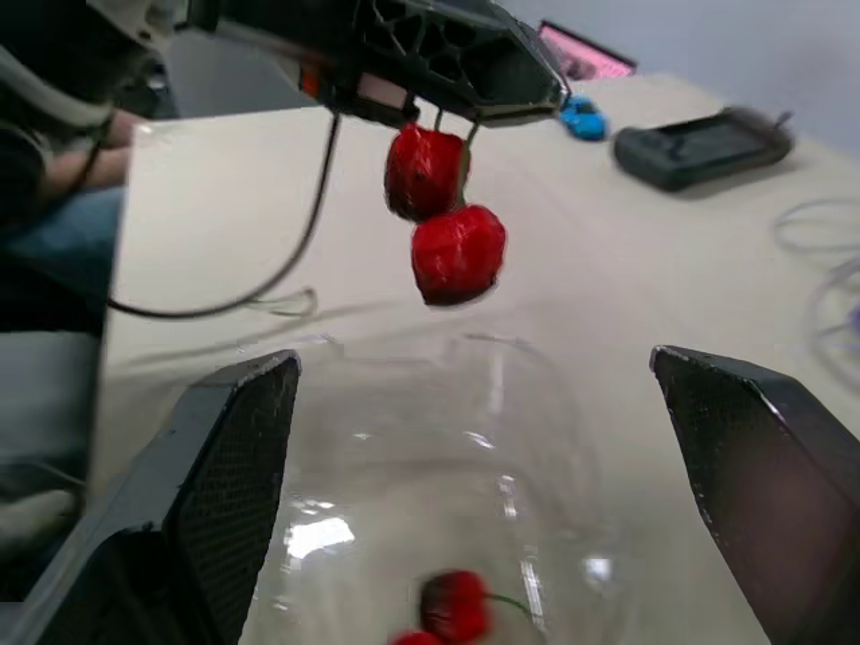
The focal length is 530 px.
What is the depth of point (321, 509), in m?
0.257
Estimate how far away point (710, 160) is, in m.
0.527
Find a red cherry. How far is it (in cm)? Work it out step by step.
Position in the image: (422, 168)
Endpoints: (415, 219), (432, 131)
Span in the image = √((432 − 415)² + (219 − 131)²) = 90 px
Real span ≈ 2.5 cm
Depth = focal length × real span ÷ span in the image = 530 × 2.5 ÷ 90 = 14.7 cm
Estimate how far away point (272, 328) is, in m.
0.352
